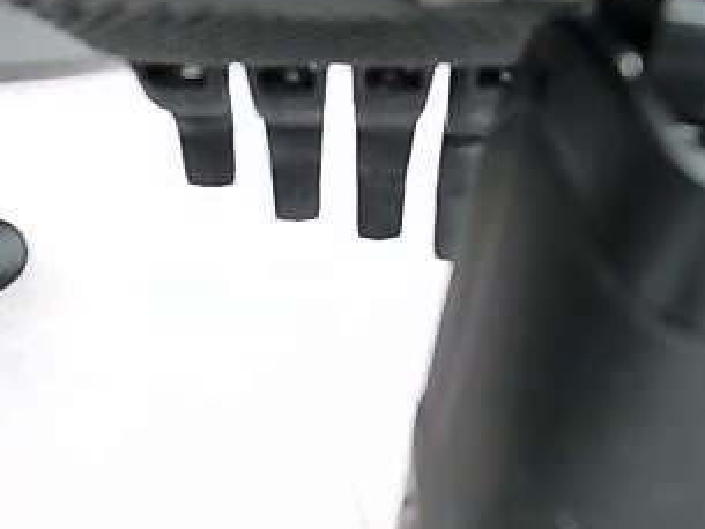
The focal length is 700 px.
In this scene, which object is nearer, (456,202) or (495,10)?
(495,10)

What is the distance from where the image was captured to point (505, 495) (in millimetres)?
72

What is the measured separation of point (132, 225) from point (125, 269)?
0.039 m

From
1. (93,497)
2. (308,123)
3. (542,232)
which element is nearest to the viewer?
(542,232)

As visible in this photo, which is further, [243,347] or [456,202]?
[243,347]

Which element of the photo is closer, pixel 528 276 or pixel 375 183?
pixel 528 276

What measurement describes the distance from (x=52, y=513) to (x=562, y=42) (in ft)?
1.944

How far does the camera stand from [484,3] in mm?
68

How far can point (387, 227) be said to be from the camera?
0.152 m

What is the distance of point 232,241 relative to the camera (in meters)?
0.639

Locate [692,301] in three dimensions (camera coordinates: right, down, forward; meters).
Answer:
(0.027, 0.003, 0.057)

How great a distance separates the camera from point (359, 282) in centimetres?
69.9

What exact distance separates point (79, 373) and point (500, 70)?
55.1 centimetres

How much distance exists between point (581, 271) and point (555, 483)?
0.022 meters

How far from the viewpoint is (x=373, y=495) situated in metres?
0.686

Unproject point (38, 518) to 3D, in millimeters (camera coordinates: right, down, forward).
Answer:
(-251, 203, 544)

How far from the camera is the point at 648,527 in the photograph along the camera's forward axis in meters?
0.067

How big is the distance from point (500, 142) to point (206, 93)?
2.46 inches

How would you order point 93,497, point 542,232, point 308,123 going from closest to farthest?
point 542,232
point 308,123
point 93,497

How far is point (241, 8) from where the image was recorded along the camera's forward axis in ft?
0.222

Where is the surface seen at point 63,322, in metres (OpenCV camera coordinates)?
(-0.238, 0.047, 0.566)

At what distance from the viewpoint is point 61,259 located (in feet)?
1.868
